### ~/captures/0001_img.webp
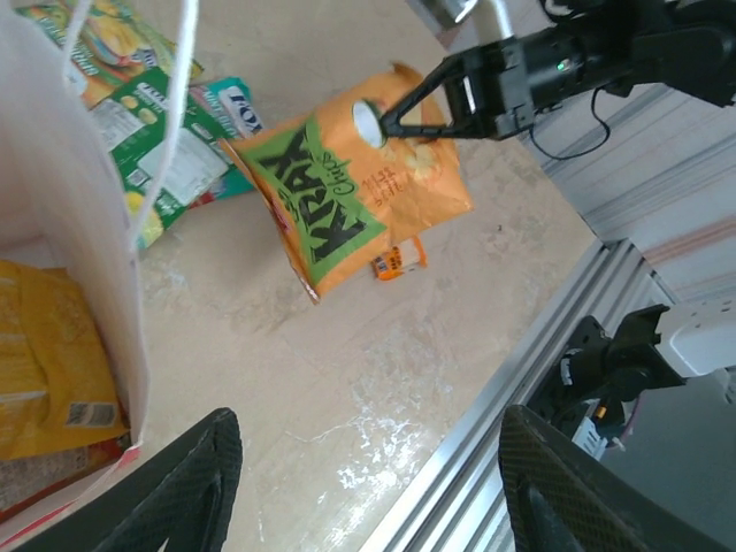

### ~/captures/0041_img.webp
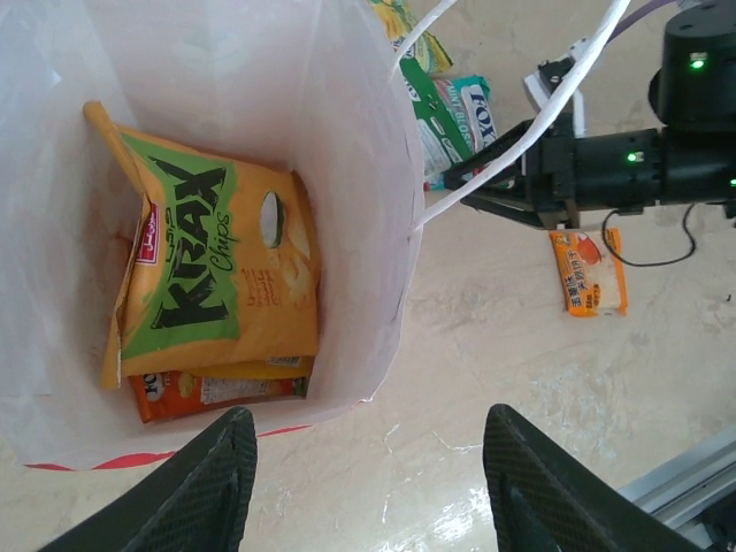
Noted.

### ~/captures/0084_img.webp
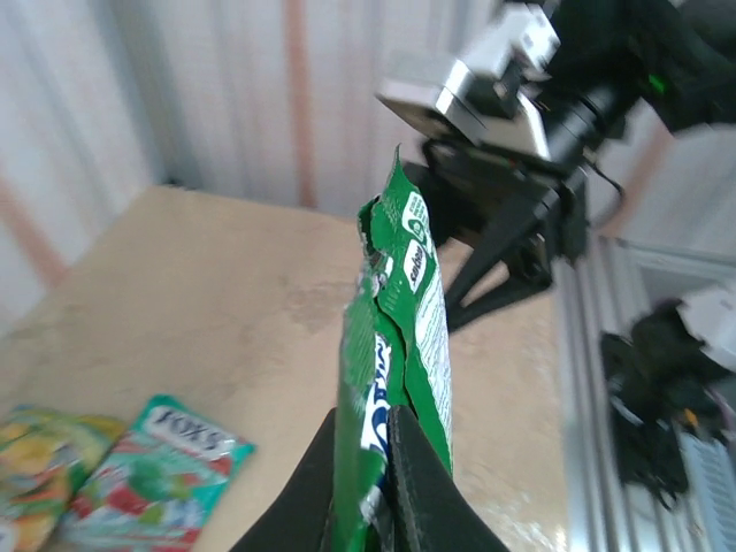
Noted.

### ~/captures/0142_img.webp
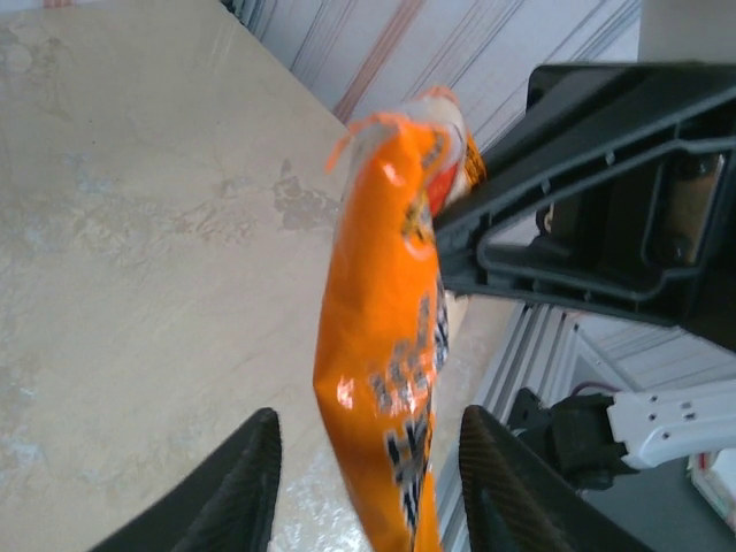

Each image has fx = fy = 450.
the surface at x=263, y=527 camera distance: 9.1 cm
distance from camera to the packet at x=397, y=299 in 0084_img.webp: 11.0 cm
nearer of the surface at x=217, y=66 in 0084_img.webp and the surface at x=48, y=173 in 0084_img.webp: the surface at x=48, y=173 in 0084_img.webp
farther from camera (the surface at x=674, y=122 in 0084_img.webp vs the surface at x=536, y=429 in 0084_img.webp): the surface at x=536, y=429 in 0084_img.webp
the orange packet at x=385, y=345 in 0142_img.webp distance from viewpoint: 7.7 cm
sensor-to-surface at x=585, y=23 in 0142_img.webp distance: 54.9 cm
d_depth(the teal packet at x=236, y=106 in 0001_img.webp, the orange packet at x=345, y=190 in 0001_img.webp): 12.8 cm
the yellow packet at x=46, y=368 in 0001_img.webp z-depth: 27.9 cm
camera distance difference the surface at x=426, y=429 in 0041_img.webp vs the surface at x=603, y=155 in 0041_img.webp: 10.0 cm
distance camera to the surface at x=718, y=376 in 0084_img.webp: 41.7 cm
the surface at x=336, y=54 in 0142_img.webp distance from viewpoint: 72.9 cm
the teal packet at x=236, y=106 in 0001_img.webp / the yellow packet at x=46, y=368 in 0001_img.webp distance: 32.0 cm
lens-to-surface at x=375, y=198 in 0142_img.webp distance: 7.3 cm
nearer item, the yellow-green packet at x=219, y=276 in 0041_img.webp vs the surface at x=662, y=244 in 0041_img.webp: the yellow-green packet at x=219, y=276 in 0041_img.webp
